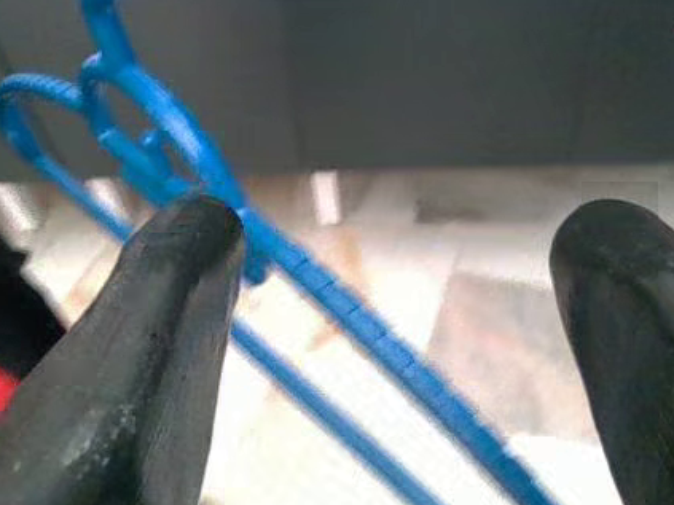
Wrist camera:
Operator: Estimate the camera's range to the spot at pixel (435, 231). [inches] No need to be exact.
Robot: approximately 43 inches
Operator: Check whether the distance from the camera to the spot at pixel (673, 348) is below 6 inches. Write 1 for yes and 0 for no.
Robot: 1
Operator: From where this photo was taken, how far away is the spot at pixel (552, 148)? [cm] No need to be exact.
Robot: approximately 85 centimeters
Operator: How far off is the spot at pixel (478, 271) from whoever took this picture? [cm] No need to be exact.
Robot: approximately 103 centimeters
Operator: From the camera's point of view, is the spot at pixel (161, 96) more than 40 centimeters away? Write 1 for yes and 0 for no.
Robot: 0
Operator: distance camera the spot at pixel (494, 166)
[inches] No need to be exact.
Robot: approximately 35 inches
